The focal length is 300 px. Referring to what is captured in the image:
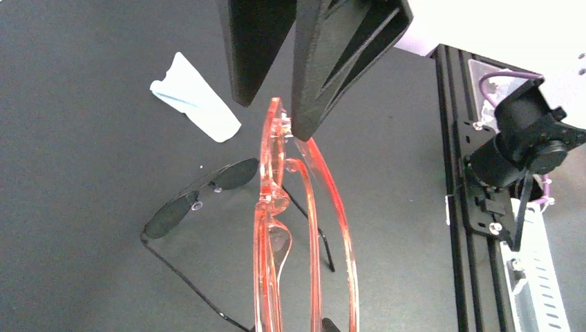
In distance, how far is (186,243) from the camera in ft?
1.039

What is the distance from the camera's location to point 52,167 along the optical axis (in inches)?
13.03

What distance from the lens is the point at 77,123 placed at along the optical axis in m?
0.365

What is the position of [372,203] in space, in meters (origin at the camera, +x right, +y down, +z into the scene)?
(0.098, 0.045, 0.385)

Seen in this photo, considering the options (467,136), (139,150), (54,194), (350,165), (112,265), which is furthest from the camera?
(467,136)

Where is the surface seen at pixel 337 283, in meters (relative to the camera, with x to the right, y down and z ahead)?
(0.046, 0.124, 0.325)

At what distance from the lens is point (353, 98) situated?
0.480 meters

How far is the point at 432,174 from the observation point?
0.430 metres

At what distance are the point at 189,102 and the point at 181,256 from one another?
20.7 cm

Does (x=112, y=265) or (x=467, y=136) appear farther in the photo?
(x=467, y=136)

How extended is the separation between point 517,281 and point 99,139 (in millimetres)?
535

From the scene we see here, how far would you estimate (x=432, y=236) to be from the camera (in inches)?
14.85

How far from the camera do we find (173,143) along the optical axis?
1.235 ft

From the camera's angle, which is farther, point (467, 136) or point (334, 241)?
point (467, 136)

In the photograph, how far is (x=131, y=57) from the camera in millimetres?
438

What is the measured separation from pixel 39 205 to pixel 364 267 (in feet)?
1.156

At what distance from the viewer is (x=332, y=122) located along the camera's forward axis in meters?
0.445

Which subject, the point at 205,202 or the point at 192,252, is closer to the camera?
the point at 192,252

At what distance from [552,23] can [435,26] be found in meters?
0.204

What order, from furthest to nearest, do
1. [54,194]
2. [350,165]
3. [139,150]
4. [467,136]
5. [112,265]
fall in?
1. [467,136]
2. [350,165]
3. [139,150]
4. [54,194]
5. [112,265]

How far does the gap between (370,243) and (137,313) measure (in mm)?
253

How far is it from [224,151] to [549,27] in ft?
2.120

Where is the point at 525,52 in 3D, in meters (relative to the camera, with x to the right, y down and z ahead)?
(0.471, -0.237, 0.608)
